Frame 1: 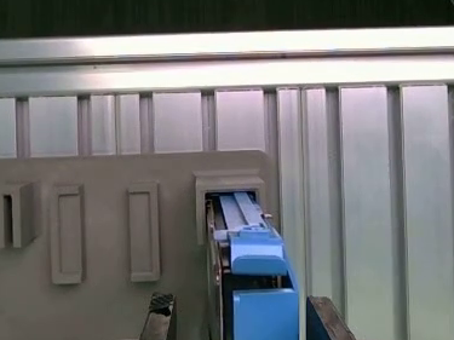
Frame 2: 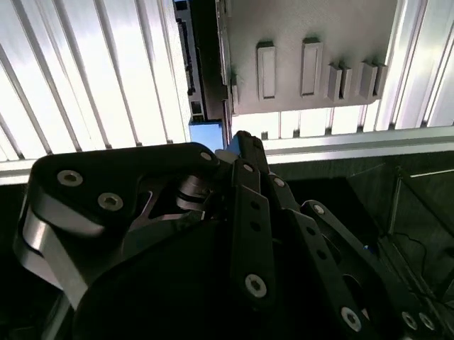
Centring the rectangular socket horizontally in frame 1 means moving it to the right.
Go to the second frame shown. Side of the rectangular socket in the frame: right.
